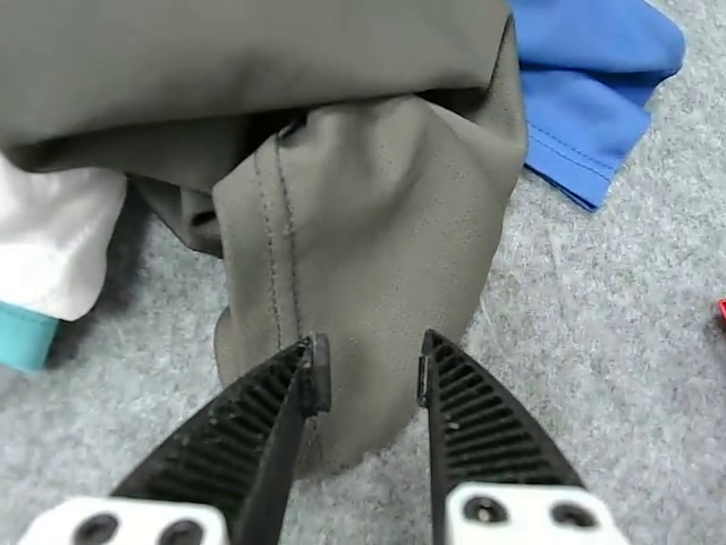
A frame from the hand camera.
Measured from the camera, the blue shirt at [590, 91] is 19 centimeters away.
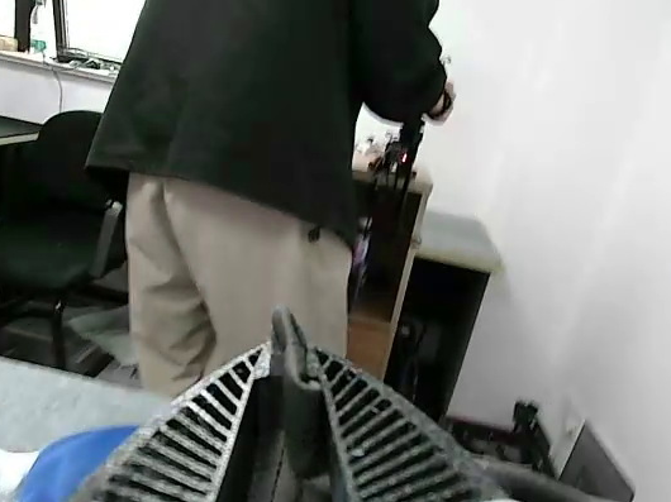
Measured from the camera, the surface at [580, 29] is 147 centimeters away.
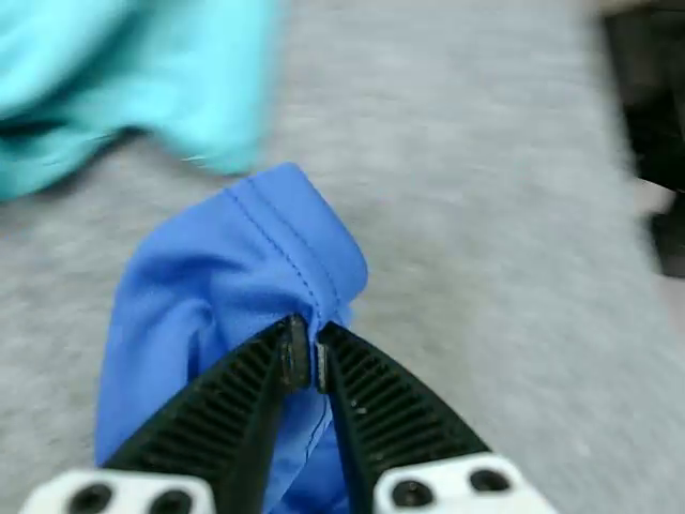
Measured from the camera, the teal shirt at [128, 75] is 21 centimeters away.
